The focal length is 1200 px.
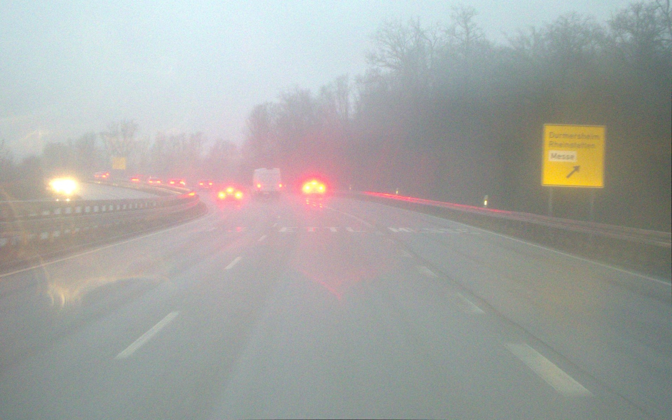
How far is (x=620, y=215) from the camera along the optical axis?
43.3 metres

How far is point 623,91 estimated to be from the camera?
1696 inches

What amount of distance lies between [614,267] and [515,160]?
17.1ft

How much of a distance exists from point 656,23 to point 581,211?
713 centimetres

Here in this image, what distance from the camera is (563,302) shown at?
43514mm

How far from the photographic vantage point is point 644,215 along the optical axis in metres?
43.2

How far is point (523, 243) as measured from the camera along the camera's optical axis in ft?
144

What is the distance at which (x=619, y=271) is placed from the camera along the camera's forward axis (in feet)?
142

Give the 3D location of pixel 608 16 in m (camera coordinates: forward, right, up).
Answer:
(42.91, 9.83, 6.71)

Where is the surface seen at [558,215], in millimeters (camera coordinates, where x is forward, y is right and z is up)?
(43568, 8147, -339)

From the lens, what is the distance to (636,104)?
43.1 metres

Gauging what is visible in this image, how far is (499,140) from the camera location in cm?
4389

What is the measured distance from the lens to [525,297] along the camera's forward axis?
143 ft

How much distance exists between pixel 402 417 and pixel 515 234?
118ft

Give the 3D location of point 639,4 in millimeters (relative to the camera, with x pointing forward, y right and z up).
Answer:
(42622, 10872, 7128)

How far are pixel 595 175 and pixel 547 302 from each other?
487cm

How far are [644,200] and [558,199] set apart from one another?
3064 mm

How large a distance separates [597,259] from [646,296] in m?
2.16
